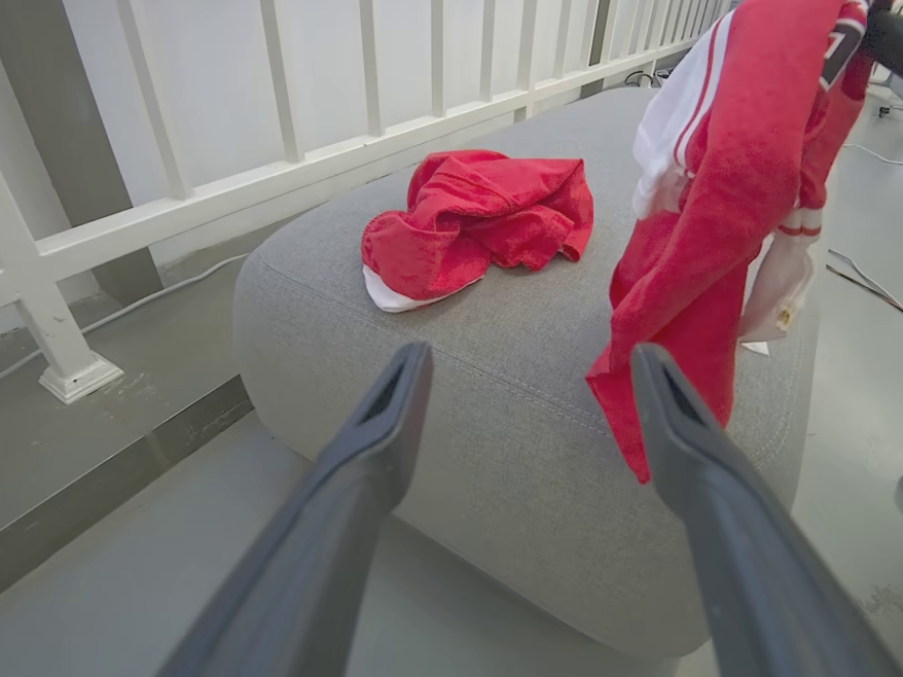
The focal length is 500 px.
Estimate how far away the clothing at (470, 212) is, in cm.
42.2
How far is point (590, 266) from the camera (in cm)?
45.6
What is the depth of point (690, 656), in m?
0.520
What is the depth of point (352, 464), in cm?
7.8
